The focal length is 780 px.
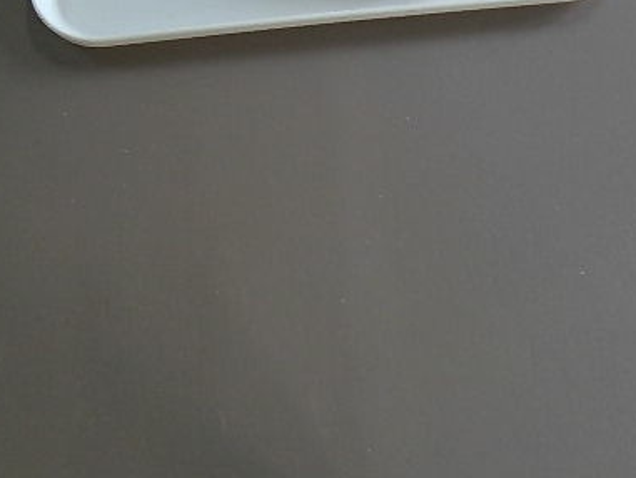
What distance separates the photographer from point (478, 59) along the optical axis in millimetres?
392

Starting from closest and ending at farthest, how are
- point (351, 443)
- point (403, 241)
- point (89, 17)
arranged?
1. point (351, 443)
2. point (403, 241)
3. point (89, 17)

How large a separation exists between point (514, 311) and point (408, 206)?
0.230 feet

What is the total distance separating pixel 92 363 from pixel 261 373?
76 millimetres

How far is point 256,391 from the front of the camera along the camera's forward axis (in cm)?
35.0

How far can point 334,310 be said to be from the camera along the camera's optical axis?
360 millimetres

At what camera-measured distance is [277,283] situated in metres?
0.36

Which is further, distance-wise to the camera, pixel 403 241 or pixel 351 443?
pixel 403 241

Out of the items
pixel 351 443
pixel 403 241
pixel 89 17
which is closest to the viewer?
pixel 351 443

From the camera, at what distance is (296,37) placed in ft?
1.29

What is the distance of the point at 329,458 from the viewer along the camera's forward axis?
34.3 cm

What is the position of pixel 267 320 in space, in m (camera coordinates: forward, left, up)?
(0.358, 0.023, -0.037)

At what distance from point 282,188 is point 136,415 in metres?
0.12

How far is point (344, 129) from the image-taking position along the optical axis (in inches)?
15.03

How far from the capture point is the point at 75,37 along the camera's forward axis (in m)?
0.38

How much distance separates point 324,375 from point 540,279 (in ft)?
0.36

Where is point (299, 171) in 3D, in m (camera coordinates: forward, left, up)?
(0.376, 0.009, 0.033)

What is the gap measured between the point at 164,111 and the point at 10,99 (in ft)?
0.25

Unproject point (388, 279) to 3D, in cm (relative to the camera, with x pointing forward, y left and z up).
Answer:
(36.4, -3.3, -1.9)

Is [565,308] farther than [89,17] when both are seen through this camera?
No

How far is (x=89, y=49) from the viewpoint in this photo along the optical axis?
39.1 cm

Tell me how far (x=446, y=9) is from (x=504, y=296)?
14.8 centimetres

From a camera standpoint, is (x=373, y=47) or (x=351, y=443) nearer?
(x=351, y=443)
